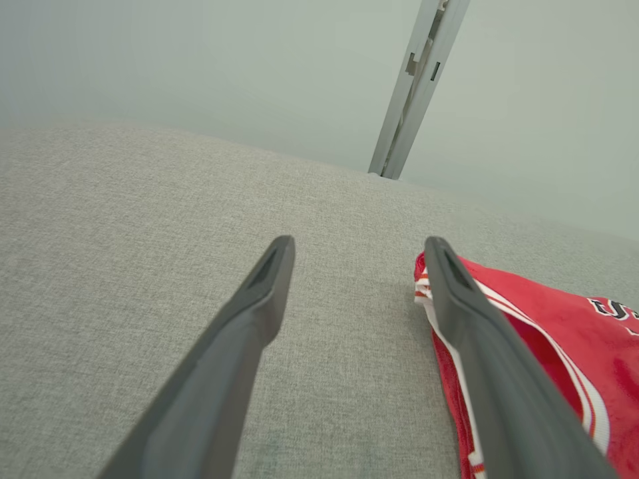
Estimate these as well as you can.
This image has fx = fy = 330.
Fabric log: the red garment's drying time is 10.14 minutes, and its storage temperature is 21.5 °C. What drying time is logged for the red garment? The red garment's logged drying time is 10.14 minutes.
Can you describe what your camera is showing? Two dark gripper fingers reach over a grey fabric-like surface, with a red garment with white trim at the right and a metal post against a pale wall behind.
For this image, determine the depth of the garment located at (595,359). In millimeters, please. 180 mm
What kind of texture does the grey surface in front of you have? Finely speckled, like woven fabric
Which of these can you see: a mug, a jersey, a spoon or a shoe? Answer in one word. Jersey
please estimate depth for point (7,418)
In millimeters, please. 151 mm
